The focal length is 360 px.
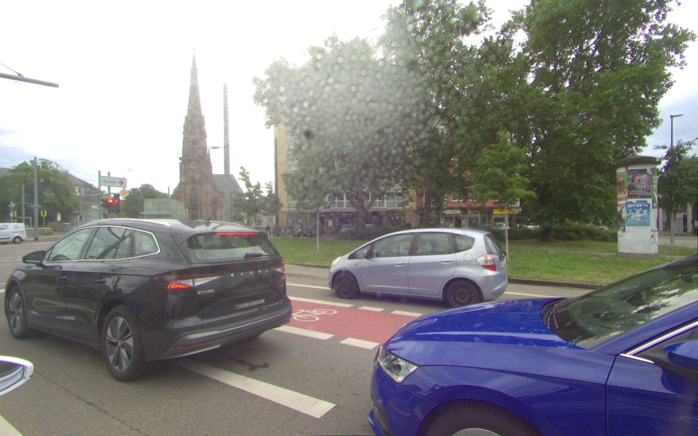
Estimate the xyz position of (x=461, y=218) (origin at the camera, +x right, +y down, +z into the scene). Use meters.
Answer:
(17.47, -0.94, 55.58)

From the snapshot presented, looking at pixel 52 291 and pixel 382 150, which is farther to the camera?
pixel 382 150

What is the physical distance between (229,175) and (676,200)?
2605 cm

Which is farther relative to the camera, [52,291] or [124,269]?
[52,291]

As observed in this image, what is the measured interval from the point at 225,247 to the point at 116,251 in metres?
1.21

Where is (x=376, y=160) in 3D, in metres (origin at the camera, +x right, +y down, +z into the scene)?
(2.09, -4.80, 27.61)

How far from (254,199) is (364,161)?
31.9 ft

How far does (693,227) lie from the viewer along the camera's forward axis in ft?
192

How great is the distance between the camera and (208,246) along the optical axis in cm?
373

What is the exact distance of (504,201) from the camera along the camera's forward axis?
13695 millimetres

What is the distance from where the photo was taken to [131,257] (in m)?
3.74

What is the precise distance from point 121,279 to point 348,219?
48.7 m

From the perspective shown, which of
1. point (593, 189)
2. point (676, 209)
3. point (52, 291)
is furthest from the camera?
point (593, 189)

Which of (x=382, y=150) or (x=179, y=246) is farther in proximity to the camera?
(x=382, y=150)

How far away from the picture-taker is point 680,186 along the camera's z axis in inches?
763

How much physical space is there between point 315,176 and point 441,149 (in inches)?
416

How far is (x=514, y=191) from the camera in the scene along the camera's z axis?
12.8 meters

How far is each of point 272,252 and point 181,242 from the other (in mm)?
1096

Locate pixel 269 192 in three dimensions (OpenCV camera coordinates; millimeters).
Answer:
(-8356, -3267, 37223)

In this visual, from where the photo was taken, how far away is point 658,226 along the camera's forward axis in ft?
48.6

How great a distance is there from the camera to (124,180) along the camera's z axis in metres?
19.9

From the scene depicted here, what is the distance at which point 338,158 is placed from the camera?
1608 inches

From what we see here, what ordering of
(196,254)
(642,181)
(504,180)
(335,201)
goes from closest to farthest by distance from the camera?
(196,254), (504,180), (642,181), (335,201)
